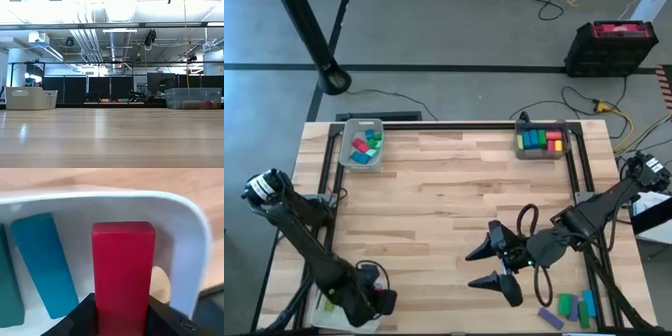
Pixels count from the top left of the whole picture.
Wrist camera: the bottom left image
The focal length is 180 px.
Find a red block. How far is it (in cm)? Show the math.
Position in the image: (122, 284)
Opposite edges: (95, 289), (149, 289)
Size in the image = 149 - 95 = 54 px
True size ≈ 2.4 cm
Distance from the camera = focal length × true size / size in the image = 180 × 2.4 / 54 = 8.0 cm
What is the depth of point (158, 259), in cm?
15.7
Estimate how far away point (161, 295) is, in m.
0.188
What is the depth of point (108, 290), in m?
0.081
